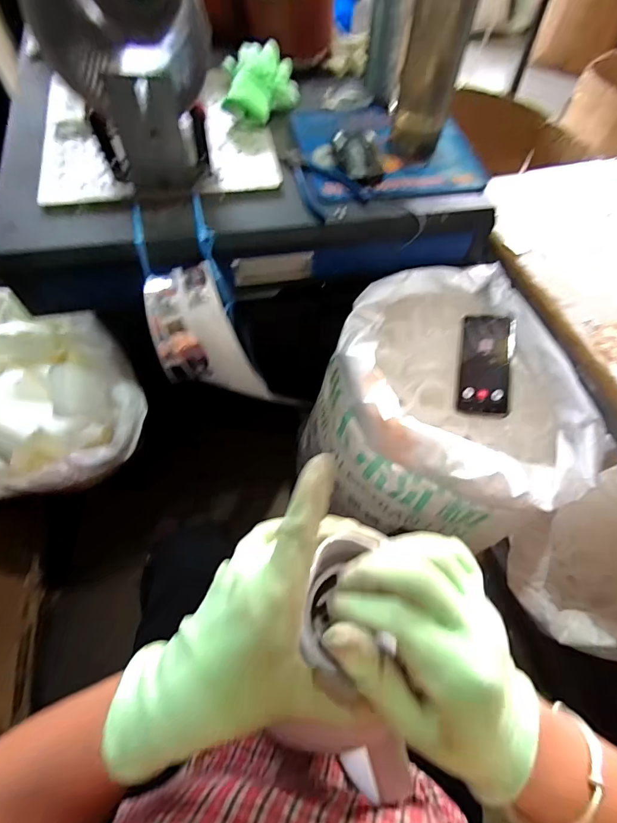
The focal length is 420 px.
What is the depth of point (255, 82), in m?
0.606
